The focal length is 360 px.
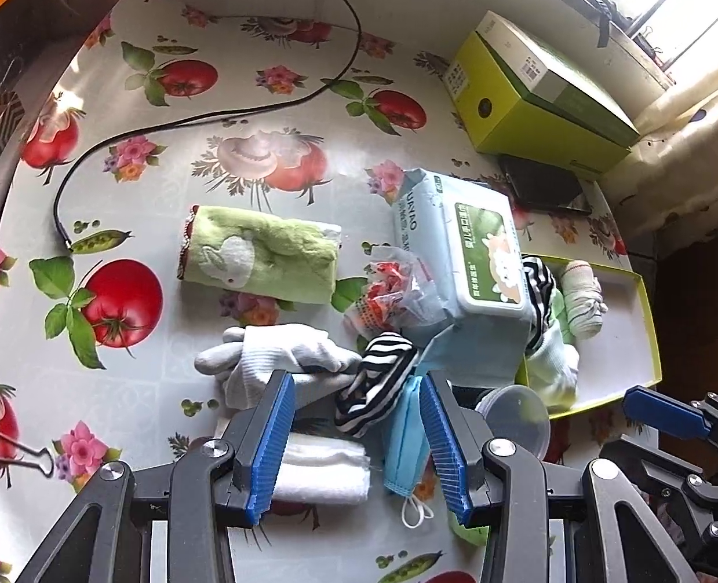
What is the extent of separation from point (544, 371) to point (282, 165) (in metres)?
0.29

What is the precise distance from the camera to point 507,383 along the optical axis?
266mm

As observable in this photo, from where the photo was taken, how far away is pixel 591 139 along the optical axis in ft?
1.24

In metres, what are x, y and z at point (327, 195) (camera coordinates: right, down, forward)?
(-0.028, -0.084, 0.304)

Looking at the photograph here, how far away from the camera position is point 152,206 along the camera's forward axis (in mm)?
250

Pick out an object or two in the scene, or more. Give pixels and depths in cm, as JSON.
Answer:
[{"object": "striped sock", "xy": [377, 385], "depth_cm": 21.9}]

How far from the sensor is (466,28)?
15.45 inches

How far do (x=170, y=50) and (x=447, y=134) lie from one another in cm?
35.1

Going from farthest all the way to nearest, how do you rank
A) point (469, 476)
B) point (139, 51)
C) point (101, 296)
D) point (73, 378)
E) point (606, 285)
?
point (606, 285) → point (139, 51) → point (101, 296) → point (73, 378) → point (469, 476)

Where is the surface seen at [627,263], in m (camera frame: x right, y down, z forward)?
(0.415, -0.042, 0.435)

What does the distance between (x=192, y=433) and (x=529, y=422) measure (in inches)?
9.36

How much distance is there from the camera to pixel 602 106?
31.6 cm

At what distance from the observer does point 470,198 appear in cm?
27.3

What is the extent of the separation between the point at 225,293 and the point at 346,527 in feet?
0.64

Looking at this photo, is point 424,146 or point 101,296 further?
point 424,146

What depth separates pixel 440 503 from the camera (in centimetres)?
24.3

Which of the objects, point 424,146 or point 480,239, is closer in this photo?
point 480,239

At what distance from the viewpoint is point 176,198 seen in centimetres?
25.9
